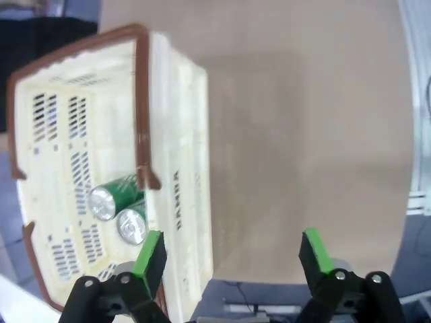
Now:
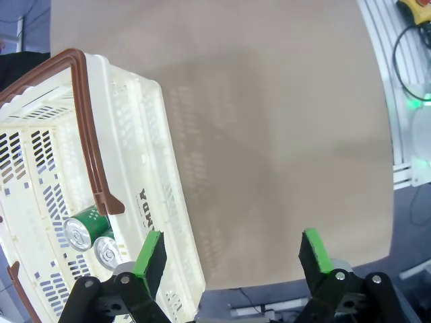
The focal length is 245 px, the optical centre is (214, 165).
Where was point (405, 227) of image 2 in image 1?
[407, 255]
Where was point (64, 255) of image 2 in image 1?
[80, 222]
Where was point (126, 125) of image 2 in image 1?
[174, 107]
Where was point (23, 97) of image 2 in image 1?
[75, 61]
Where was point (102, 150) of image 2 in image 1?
[152, 127]
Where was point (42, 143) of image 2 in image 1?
[77, 109]
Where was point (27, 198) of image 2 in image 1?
[54, 160]
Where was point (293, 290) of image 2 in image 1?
[287, 295]
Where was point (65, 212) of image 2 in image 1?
[88, 181]
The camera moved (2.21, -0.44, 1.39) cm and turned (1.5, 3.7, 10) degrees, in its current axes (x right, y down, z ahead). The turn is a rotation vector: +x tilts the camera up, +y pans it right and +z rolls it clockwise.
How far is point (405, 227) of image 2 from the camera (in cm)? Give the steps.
Same point in image 1: (407, 255)
Lens distortion: too large to triangulate
Depth ≈ 118.0 cm
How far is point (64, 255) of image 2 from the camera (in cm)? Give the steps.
Same point in image 1: (80, 222)
Lens distortion: too large to triangulate
Depth ≈ 37.6 cm
